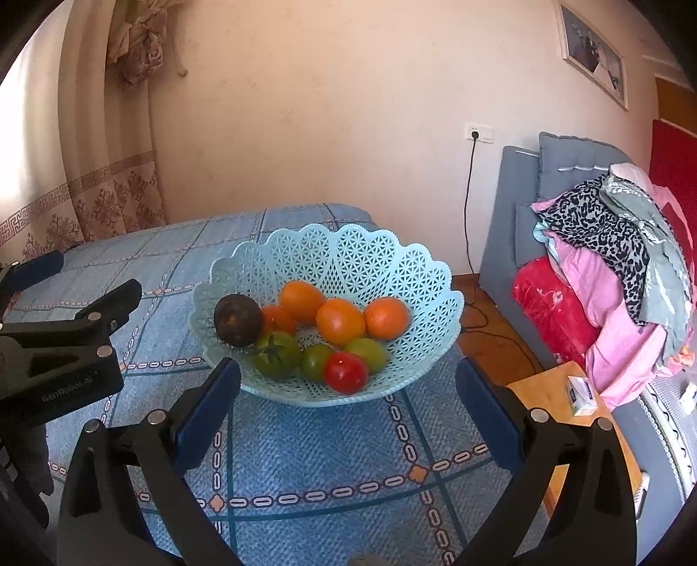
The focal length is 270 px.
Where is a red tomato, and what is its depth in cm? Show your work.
Location: (345, 371)
Endpoints: (324, 366), (367, 380)
Size in the image = sqrt((367 - 324)**2 + (380 - 366)**2) = 45 px
Physical size ~ 2.8 cm
Depth = focal length * physical size / size in the image = 270 * 2.8 / 45 = 16.8 cm
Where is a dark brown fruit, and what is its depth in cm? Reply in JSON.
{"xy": [238, 320], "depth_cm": 17.9}
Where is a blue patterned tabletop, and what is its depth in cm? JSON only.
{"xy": [305, 462], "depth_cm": 13.7}
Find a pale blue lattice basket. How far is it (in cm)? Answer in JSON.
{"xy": [331, 261], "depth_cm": 29.5}
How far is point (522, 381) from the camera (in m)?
0.633
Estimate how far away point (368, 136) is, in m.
1.024
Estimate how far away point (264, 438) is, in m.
0.150
